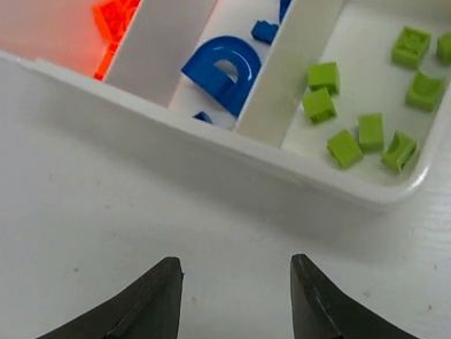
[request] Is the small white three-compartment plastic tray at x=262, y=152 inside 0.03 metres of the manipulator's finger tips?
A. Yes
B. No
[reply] B.
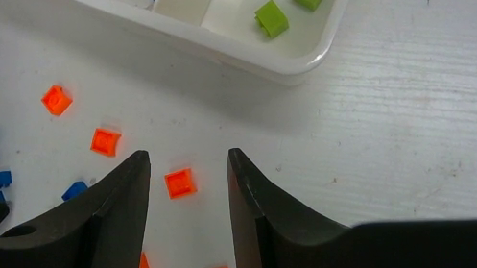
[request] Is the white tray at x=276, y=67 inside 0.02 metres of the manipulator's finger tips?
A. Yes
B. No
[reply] B.
